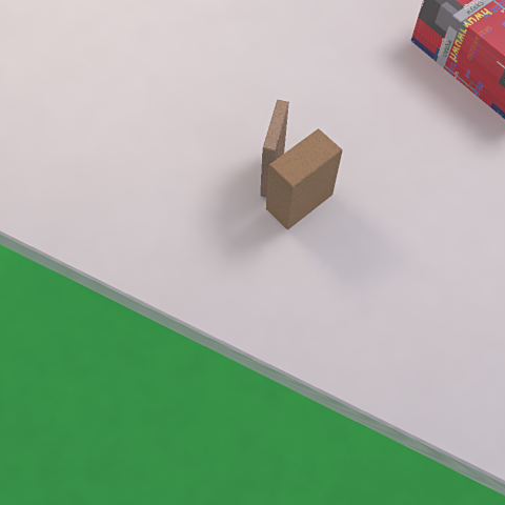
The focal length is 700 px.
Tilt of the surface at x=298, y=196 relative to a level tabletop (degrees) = 90 degrees
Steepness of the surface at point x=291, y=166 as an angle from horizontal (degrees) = 0 degrees
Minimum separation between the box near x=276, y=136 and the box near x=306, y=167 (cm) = 0.5 cm
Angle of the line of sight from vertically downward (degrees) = 27 degrees
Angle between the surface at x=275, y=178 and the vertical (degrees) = 1 degree
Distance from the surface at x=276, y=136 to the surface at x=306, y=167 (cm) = 3.5 cm
